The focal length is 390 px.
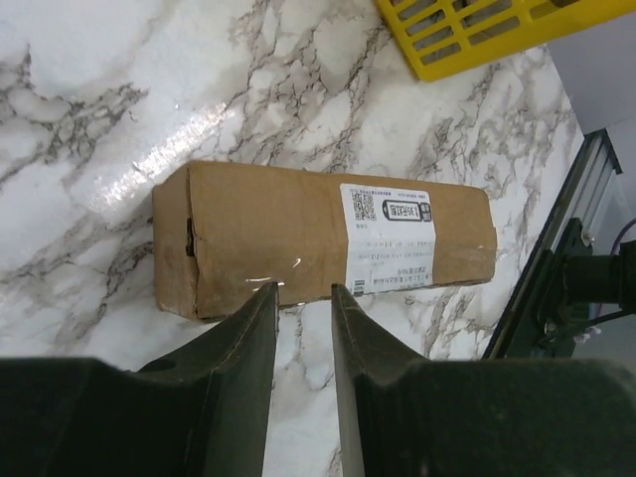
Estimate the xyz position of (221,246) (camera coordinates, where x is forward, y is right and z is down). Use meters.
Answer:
(0.172, -0.044, 0.002)

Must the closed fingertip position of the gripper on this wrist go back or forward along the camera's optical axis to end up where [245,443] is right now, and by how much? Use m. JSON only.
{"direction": "back", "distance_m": 0.063}

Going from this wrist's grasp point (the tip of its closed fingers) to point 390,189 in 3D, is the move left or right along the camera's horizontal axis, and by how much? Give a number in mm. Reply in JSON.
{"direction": "right", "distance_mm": 49}

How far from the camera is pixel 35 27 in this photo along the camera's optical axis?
202 millimetres

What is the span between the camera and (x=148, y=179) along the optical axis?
22.9cm

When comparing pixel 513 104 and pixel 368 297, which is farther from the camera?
pixel 513 104

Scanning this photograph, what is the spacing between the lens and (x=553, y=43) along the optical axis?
0.599 metres

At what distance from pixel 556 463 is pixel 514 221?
50.0cm

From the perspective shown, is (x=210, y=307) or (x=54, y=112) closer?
(x=210, y=307)

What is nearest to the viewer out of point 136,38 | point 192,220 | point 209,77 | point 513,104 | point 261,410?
point 261,410

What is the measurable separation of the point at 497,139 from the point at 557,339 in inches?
10.52

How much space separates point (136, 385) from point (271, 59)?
289 mm

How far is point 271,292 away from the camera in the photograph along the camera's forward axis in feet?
0.437

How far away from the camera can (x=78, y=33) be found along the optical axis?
0.213 meters

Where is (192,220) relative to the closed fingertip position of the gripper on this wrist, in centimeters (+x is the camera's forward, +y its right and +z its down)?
(1.7, -4.9, -2.9)

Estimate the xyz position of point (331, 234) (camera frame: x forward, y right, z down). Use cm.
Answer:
(20.7, 0.6, -0.5)

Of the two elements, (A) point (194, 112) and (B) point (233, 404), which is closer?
(B) point (233, 404)

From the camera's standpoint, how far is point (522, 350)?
18.14 inches

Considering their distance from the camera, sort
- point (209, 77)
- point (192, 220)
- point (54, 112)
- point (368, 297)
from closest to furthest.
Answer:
point (192, 220) < point (54, 112) < point (209, 77) < point (368, 297)

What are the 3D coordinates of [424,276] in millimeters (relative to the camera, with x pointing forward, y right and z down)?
(253, 68, 22)

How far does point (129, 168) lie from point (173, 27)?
98mm

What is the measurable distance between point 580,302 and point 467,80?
32.2 cm

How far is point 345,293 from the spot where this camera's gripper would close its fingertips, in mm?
23

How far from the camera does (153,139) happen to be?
0.232m

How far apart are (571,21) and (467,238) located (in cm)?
16.3

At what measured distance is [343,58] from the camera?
329 mm

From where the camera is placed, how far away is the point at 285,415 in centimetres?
27.0
